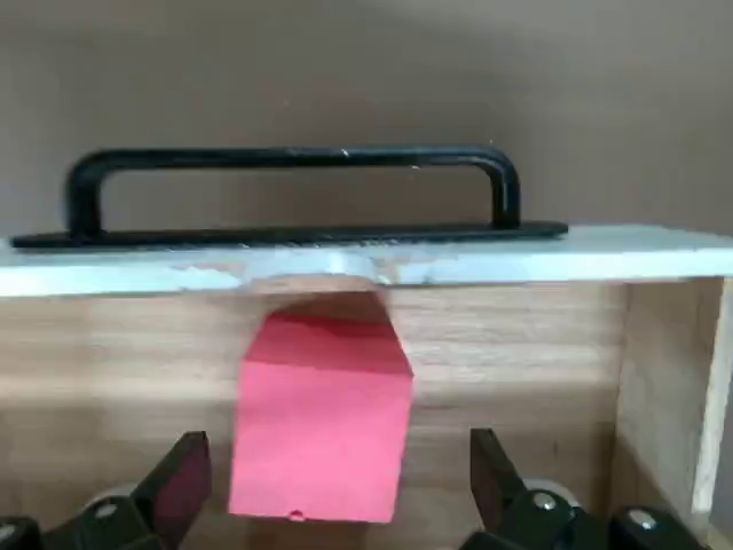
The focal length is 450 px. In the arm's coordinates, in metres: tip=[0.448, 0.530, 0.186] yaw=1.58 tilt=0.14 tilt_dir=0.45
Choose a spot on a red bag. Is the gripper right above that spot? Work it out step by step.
Red bag: pixel (321, 418)
Spot straight below the gripper: (343, 432)
Error right in the picture ≈ -0.007 m
Error up in the picture ≈ 0.011 m
Picture right, in the arm's axes = (cos(yaw), sin(yaw)) = (cos(1.58), sin(1.58)) = (-0.009, 1.000)
Picture up, in the arm's axes = (-sin(yaw), cos(yaw)) = (-1.000, -0.009)
Move = error right * picture right + error up * picture up = -0.007 * (-0.009, 1.000) + 0.011 * (-1.000, -0.009) = (-0.011, -0.007) m
Target = tip + move = (0.448, 0.530) + (-0.011, -0.007) = (0.437, 0.523) m
Distance to move = sqrt((-0.011)^2 + (-0.007)^2) = 0.013 m
Lined up (within 0.02 m)? 0.013 < 0.02, so yes
